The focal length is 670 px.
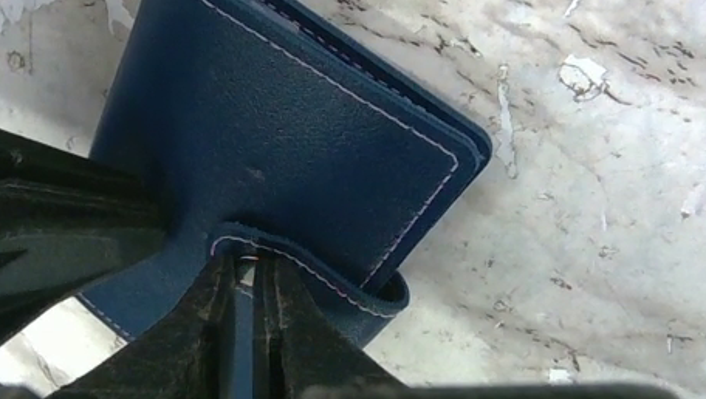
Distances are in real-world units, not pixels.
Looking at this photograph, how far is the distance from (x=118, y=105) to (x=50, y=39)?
3.2 centimetres

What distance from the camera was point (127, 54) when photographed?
14.1 centimetres

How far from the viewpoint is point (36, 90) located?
0.555 ft

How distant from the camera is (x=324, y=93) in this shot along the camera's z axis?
12.8 centimetres

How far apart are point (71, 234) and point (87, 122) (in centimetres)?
5.4

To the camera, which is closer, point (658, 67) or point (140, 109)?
point (658, 67)

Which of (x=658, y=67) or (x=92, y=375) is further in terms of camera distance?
(x=658, y=67)

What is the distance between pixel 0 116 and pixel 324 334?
132 millimetres

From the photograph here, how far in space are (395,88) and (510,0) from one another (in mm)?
27

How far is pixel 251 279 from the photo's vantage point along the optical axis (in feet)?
0.481

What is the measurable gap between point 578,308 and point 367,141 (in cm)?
6.1

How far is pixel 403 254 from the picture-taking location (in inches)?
5.48

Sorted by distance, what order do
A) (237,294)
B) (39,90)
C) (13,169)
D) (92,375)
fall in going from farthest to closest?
(39,90), (237,294), (13,169), (92,375)

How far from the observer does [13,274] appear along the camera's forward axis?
0.126 metres

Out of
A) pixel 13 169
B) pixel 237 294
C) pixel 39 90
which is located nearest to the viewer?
pixel 13 169

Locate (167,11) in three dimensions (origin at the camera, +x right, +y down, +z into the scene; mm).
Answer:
(-37, -37, 130)

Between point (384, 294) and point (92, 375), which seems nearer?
point (92, 375)

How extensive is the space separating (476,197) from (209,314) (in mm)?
66

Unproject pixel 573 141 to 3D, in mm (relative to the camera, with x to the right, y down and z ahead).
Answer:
(42, -11, 132)

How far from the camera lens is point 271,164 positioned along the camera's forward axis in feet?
0.454

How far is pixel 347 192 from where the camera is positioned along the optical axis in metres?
0.136

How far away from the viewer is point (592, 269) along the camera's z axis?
14.5 cm

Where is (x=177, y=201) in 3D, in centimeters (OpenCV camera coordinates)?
(-4.1, 0.1, 15.1)
